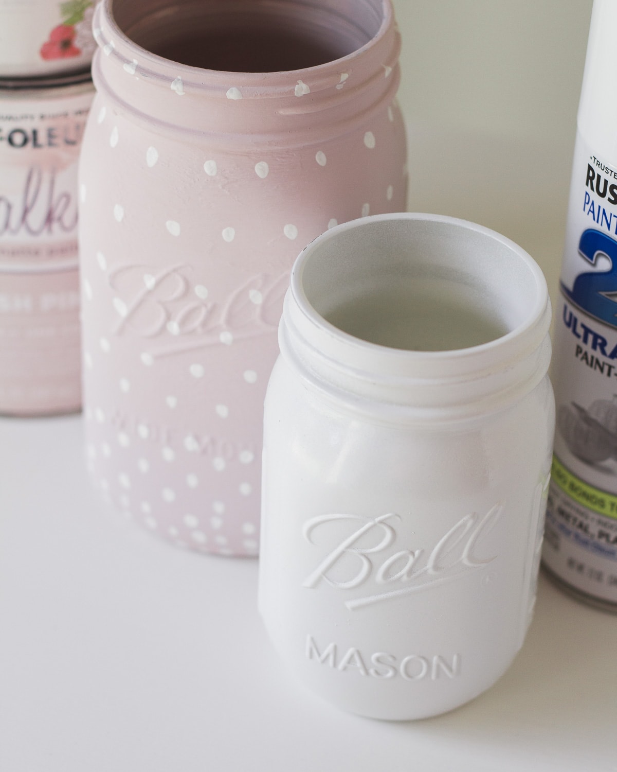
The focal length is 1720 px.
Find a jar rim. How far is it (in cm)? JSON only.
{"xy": [409, 364], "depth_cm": 42.7}
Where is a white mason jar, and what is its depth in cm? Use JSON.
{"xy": [406, 465], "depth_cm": 44.2}
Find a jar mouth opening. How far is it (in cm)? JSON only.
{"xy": [420, 288], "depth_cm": 49.8}
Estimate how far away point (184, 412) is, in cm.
52.4
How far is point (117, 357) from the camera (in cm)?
52.7
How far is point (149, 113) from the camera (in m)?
0.48
